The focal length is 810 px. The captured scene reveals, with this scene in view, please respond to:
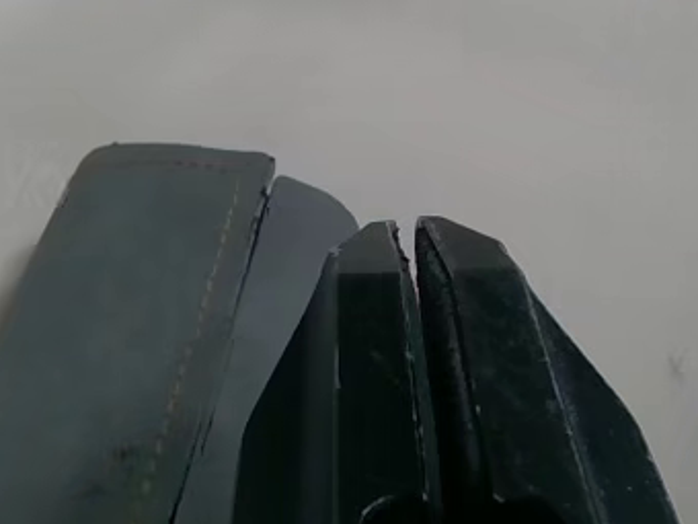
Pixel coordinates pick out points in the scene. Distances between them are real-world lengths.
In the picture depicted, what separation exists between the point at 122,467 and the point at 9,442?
0.77 inches

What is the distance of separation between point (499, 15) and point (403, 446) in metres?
0.198

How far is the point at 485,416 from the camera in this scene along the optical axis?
0.211 feet

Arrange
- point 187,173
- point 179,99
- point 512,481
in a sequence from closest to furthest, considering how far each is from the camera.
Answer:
point 512,481 → point 187,173 → point 179,99

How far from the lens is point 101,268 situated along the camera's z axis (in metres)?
0.147

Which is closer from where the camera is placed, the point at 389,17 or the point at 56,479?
the point at 56,479

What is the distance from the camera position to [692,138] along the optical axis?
20.7 cm

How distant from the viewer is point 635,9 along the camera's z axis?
0.771ft

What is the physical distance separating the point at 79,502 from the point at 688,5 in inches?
8.42

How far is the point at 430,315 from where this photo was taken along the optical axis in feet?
0.251

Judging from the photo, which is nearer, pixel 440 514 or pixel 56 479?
pixel 440 514

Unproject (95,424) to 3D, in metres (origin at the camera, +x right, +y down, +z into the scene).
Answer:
(-0.039, 0.024, 0.125)

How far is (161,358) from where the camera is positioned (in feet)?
0.423

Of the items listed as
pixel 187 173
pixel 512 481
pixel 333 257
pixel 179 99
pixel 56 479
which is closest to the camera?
pixel 512 481

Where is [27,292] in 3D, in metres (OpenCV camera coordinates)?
(-0.059, 0.006, 0.148)

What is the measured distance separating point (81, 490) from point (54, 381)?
21mm

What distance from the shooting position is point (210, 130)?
0.689 feet

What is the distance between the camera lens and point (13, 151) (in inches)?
8.15

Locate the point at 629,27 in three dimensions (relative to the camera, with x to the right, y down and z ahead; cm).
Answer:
(8.2, -6.8, 23.1)

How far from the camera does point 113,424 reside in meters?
0.124

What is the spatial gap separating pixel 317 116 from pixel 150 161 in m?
0.064

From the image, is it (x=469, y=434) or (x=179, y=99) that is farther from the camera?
(x=179, y=99)

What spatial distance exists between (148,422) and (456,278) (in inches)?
2.55
